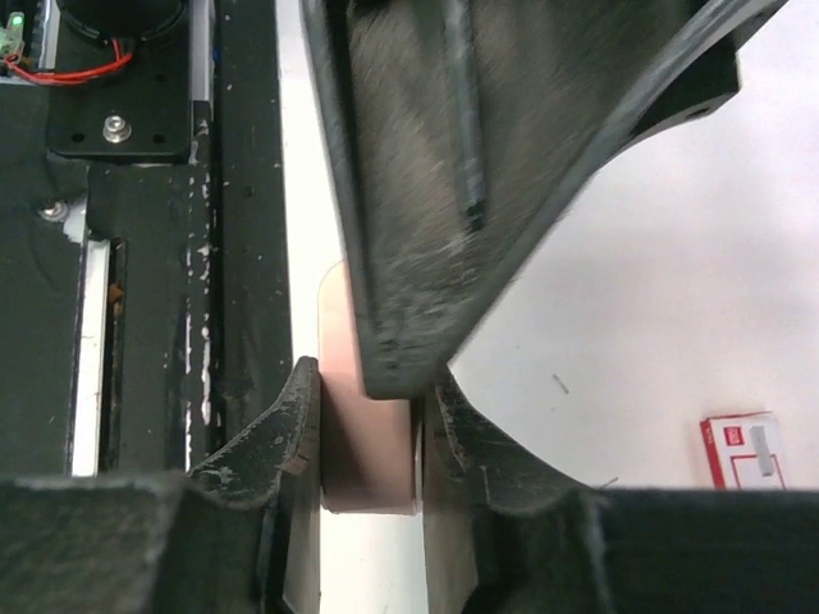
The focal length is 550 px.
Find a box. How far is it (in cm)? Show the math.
Location: (744, 444)
Endpoints: (708, 456), (782, 449)
Size in the image = sqrt((782 - 708)**2 + (456 - 449)**2) = 74 px
Real size ~ 4.0 cm
Distance = focal length * real size / size in the image = 550 * 4.0 / 74 = 29.7 cm
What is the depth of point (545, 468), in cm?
7.9
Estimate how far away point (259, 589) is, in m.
0.058
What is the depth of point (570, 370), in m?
0.302
